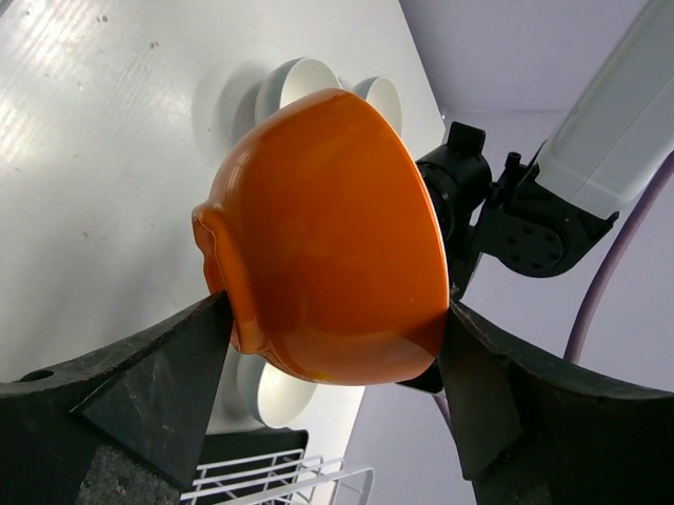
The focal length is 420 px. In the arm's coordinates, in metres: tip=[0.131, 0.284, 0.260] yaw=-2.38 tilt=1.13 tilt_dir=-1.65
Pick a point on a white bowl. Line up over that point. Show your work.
White bowl: at (305, 68)
Spot straight below the gripper: (29, 233)
Offset right in the picture: about 0.247 m
Offset up in the picture: about 0.139 m
Picture right, in the arm's axes = (cos(yaw), sin(yaw)) = (cos(-2.38), sin(-2.38)) = (-0.724, -0.690)
Picture up, in the arm's axes = (-sin(yaw), cos(yaw)) = (0.690, -0.724)
Move = offset right * picture right + offset up * picture up = 0.247 * (-0.724, -0.690) + 0.139 * (0.690, -0.724) = (-0.083, -0.271) m
Goal = tip + move = (0.131, 0.284) + (-0.083, -0.271) = (0.048, 0.013) m
Length of the move = sqrt((-0.083)^2 + (-0.271)^2) = 0.283 m
Lined up before the move (within 0.02 m)? 0.283 >= 0.02, so no
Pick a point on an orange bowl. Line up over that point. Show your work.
Orange bowl: at (317, 231)
Spot straight below the gripper: (29, 233)
Offset right in the picture: about -0.024 m (measured in the arm's xy plane; from this camera angle, the point appears right of the landing spot)
Offset up in the picture: about 0.030 m
Picture right, in the arm's axes = (cos(yaw), sin(yaw)) = (cos(-2.38), sin(-2.38)) = (-0.724, -0.690)
Picture up, in the arm's axes = (-sin(yaw), cos(yaw)) = (0.690, -0.724)
Move = offset right * picture right + offset up * picture up = -0.024 * (-0.724, -0.690) + 0.030 * (0.690, -0.724) = (0.038, -0.005) m
Goal = tip + move = (0.131, 0.284) + (0.038, -0.005) = (0.169, 0.279) m
Length of the move = sqrt(0.038^2 + (-0.005)^2) = 0.038 m
Lined up before the move (within 0.02 m)? 0.038 >= 0.02, so no
